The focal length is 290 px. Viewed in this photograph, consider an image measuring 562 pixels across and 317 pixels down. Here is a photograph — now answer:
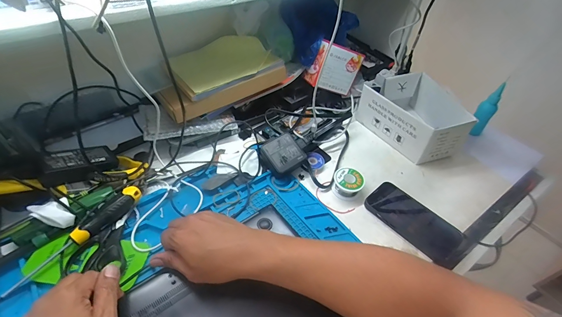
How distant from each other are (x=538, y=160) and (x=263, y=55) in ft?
2.084

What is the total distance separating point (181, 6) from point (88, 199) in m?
0.319

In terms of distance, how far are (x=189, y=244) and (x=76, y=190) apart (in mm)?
239

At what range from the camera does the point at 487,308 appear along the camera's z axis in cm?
28.6

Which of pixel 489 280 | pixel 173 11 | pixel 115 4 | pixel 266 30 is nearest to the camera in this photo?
pixel 115 4

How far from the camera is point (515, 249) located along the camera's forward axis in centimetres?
128.7

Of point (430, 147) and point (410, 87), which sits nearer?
point (430, 147)

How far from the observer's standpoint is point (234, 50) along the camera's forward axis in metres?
0.613

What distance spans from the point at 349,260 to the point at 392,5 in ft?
2.244

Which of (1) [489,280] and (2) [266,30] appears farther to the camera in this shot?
(1) [489,280]

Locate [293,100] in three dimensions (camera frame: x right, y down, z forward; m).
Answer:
(0.029, -0.137, 0.692)

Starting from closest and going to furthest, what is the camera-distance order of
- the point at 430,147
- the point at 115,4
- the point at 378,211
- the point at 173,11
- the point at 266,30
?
the point at 115,4 < the point at 173,11 < the point at 378,211 < the point at 430,147 < the point at 266,30

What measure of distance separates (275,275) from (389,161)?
36.7 cm

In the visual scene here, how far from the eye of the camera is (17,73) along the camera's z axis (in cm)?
49.1

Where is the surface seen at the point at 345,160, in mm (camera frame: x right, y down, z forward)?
(133, 4, 603)

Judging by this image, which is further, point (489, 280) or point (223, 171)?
point (489, 280)

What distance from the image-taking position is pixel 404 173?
22.56 inches

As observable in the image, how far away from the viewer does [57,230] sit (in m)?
0.420

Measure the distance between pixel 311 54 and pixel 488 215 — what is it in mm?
477

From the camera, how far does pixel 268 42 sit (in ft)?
2.153

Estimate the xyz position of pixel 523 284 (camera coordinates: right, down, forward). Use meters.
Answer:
(1.048, 0.542, 1.269)

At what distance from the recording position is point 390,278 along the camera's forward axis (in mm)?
319

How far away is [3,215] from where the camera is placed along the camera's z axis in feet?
1.492
